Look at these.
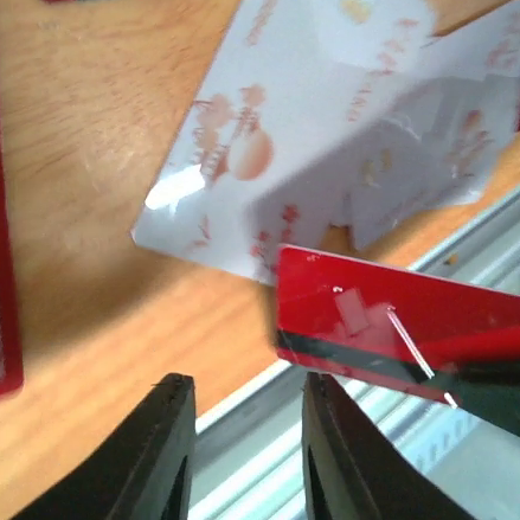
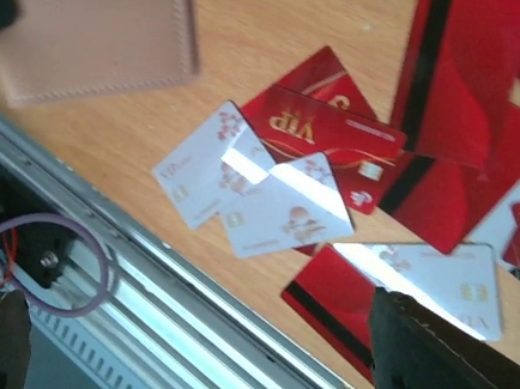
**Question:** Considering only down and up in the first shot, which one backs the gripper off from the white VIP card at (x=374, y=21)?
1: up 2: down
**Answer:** 2

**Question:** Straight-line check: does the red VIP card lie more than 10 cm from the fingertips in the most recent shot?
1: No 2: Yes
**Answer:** 2

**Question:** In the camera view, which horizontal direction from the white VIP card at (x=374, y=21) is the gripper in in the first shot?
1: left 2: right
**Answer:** 1

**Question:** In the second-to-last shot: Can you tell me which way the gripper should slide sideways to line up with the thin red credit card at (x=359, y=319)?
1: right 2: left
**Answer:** 1

